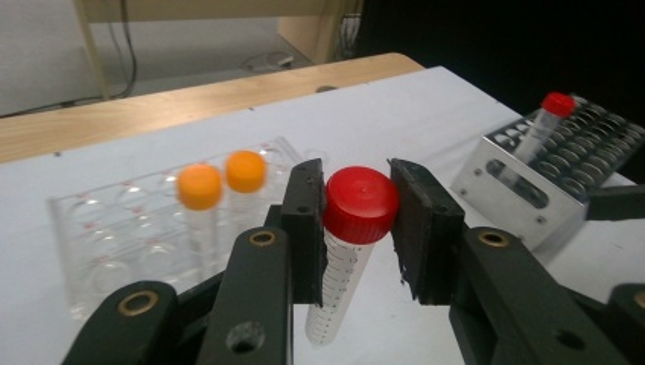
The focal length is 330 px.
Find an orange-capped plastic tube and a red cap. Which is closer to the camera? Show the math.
Orange-capped plastic tube: at (200, 177), depth ~ 15.3 cm
Red cap: at (361, 209), depth ~ 9.1 cm
Comparison: 9.1 < 15.3
Closer to the camera: red cap
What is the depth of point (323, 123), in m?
0.415
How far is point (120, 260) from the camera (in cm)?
17.2
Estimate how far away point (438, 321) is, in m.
0.257
